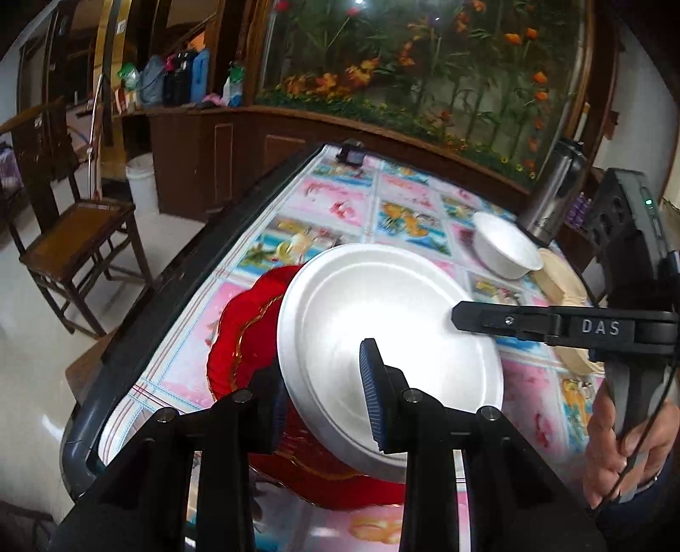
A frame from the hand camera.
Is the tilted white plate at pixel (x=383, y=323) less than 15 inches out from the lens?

Yes

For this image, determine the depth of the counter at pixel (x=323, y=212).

15.2 inches

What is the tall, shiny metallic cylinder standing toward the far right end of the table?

It looks like a steel flask.

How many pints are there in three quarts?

Six pints

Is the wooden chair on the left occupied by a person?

No, it's empty.

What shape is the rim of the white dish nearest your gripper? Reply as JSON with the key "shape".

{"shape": "round"}

